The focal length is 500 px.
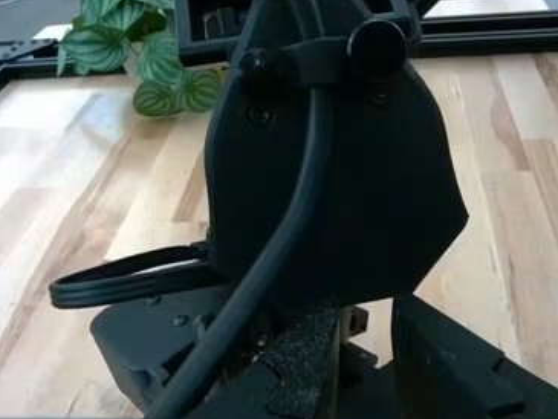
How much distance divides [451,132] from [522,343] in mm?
236

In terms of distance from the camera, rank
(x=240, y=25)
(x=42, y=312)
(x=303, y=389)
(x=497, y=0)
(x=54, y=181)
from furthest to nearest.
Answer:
(x=497, y=0), (x=54, y=181), (x=42, y=312), (x=240, y=25), (x=303, y=389)

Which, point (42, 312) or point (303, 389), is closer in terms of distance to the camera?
point (303, 389)

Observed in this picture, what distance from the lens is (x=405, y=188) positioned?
112mm

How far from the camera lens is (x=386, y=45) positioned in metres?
0.105

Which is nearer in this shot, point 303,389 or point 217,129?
point 303,389

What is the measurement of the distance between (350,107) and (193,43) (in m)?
0.065

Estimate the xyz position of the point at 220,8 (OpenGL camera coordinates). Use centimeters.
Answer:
(-1.8, 6.4, -16.2)

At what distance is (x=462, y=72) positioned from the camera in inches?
21.66

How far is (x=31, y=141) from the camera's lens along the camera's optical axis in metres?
0.570

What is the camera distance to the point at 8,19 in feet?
12.383

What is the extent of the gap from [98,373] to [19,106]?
437 millimetres

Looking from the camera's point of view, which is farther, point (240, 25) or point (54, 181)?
point (54, 181)

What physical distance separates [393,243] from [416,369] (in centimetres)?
3.6

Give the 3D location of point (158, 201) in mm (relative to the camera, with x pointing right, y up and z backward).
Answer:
(-108, 7, -457)

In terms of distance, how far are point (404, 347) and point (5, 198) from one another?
0.498 metres

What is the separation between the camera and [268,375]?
2.68 inches

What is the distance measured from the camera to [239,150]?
0.361 feet

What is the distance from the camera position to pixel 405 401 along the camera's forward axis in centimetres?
9.0

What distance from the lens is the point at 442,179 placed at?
0.112m

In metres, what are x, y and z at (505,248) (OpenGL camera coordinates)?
(0.168, -0.029, -0.353)

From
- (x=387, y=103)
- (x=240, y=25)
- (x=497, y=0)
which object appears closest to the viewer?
(x=387, y=103)
